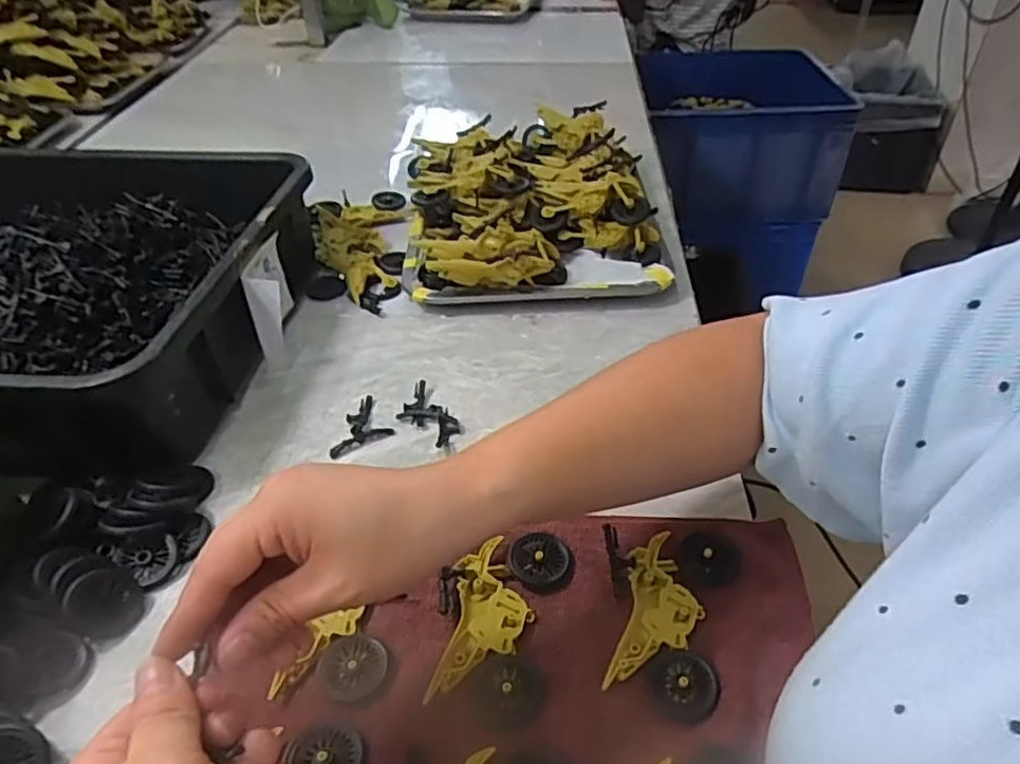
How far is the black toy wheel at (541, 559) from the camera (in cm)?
40.2
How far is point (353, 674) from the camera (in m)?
0.35
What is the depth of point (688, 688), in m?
0.34
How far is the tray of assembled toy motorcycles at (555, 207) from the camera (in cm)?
70.7
